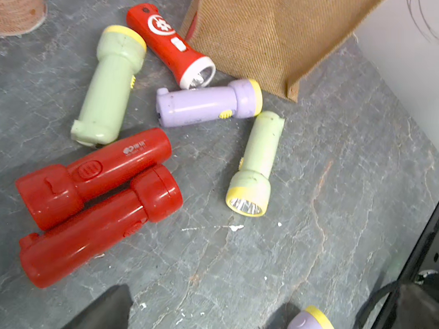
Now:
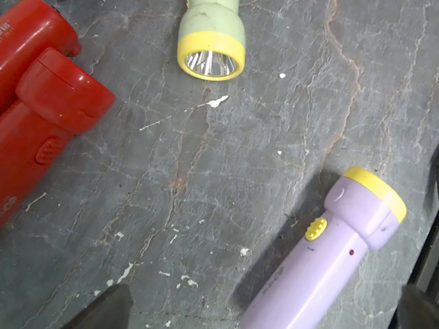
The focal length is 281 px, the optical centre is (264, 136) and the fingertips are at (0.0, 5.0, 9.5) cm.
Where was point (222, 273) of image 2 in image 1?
out of view
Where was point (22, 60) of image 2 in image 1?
[141, 164]
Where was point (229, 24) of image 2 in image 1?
[265, 188]
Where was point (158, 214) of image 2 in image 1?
[174, 298]
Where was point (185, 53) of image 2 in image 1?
[234, 197]
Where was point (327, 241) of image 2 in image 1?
out of view
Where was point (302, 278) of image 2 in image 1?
out of view
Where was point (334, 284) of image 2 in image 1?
out of view
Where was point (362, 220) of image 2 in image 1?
out of view
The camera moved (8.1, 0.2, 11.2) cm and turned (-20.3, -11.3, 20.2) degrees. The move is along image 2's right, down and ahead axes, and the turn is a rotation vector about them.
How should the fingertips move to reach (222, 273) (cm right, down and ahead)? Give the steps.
In image 1: out of view, so can't triangulate
Depth: about 19.2 cm
Right of the camera: about -2.9 cm
Down from the camera: about 8.8 cm
From the fingertips = (right, down, depth) - fingertips = (-2.9, 8.8, 19.2) - (0.0, 5.0, 9.5) = (-2.9, 3.8, 9.7) cm
Would the fingertips close on that exact spot? no
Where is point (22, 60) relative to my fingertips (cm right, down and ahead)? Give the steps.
In image 1: (141, 164)
Lens distortion: small
Without the rotation = (141, 164) rotated by (20.3, 11.3, -20.2) degrees = (201, 96)
Parallax in x = 201 - 22 = 179 px
Pixels from centre = 201 - 264 = -63 px
Depth = (focal length * move right - pixels from centre * move ahead) / parallax = (281 * 8.1 - (-63) * 11.2) / 179 = (2276.1 - (-705.6)) / 179 = 2981.7 / 179 = 16.7 cm
Right of the camera: about -14.4 cm
Down from the camera: about -4.3 cm
From the fingertips = (right, down, depth) - fingertips = (-14.4, -4.3, 16.7) - (0.0, 5.0, 9.5) = (-14.4, -9.3, 7.2) cm
Would the fingertips close on that exact spot? no
